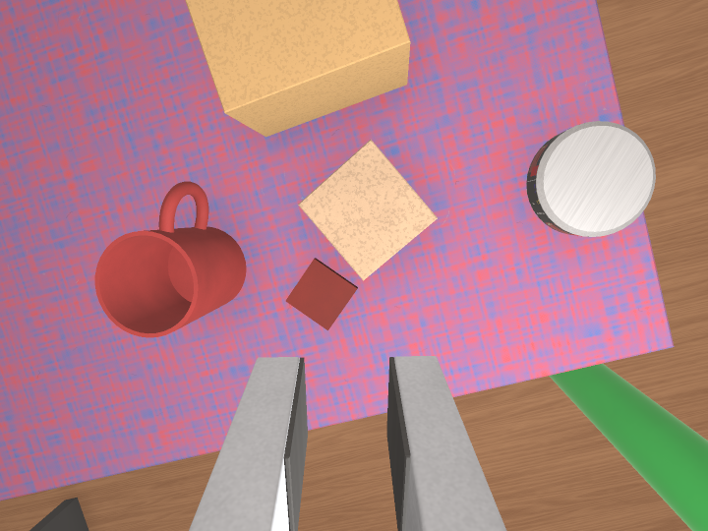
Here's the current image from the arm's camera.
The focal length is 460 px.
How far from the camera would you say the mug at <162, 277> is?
0.40 m

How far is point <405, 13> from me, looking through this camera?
0.37 m

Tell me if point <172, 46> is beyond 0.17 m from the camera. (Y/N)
Y

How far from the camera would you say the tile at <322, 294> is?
0.39 m

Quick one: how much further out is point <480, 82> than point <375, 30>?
0.09 m

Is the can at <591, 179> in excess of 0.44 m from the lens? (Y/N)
N

